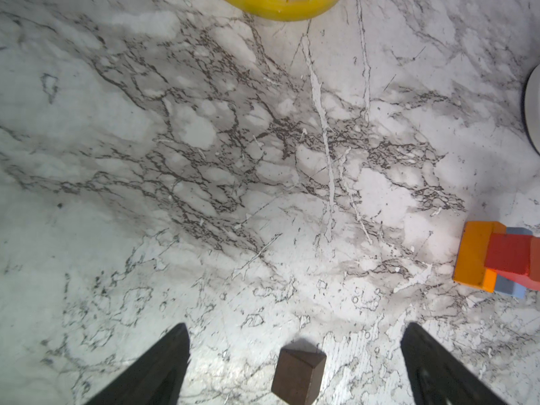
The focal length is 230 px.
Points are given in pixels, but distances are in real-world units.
The Euclidean distance from the point at column 428, row 321 to the point at column 310, row 210 measures 0.150 metres.
The range from the camera to the point at column 423, row 376 is 0.071 metres.
From the lens, the point at column 428, row 321 is about 0.192 metres away.
The camera sees the point at column 385, row 295 at a depth of 0.185 metres.
